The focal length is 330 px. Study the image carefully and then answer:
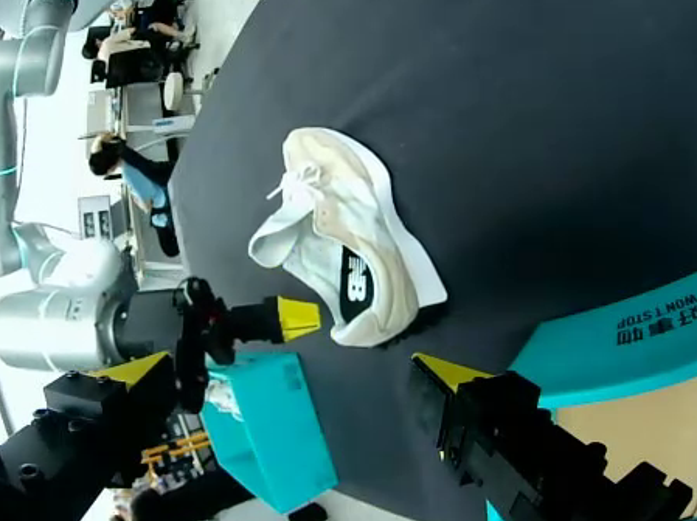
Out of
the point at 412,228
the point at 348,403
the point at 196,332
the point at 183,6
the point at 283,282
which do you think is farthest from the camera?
the point at 183,6

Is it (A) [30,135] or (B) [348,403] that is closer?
(B) [348,403]

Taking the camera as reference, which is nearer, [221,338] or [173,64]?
[221,338]

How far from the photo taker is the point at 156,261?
2.78 metres

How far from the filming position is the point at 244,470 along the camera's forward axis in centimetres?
66.6

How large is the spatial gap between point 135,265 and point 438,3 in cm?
283.0

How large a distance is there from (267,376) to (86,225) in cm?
308.3

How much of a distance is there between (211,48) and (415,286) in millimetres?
3118

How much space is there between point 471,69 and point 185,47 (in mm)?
3703

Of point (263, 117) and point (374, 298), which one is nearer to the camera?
point (374, 298)

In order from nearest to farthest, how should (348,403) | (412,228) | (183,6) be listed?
(412,228) → (348,403) → (183,6)

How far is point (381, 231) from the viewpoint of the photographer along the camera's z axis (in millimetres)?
335

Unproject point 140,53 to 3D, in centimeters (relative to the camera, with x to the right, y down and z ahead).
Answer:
(-200.5, -208.2, 230.3)

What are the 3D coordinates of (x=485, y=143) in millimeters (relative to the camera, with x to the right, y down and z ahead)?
(133, -106, 278)

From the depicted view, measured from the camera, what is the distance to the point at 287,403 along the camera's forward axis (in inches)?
21.37

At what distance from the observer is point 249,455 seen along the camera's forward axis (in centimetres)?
75.7

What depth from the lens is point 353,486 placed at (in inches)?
20.68

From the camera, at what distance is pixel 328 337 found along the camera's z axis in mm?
509

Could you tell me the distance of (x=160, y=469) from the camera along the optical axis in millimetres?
2052

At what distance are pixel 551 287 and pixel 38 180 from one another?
3924mm

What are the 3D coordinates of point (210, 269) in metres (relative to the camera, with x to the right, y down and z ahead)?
(-0.383, 0.028, 0.859)

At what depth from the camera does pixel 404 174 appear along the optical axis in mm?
354

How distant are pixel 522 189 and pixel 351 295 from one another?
7.64 inches
